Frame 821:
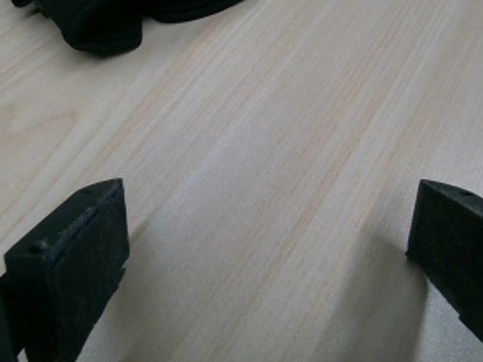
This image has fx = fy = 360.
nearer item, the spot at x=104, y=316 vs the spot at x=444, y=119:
the spot at x=104, y=316
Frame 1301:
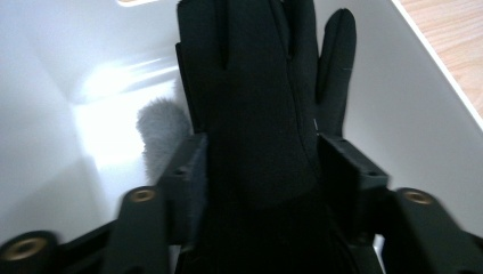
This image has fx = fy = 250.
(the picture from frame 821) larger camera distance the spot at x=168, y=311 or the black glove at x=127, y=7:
the black glove at x=127, y=7
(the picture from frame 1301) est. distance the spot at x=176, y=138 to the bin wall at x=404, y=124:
15.5 centimetres
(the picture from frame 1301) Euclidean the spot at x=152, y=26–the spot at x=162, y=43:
1.8 centimetres
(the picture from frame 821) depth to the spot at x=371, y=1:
15.6 centimetres
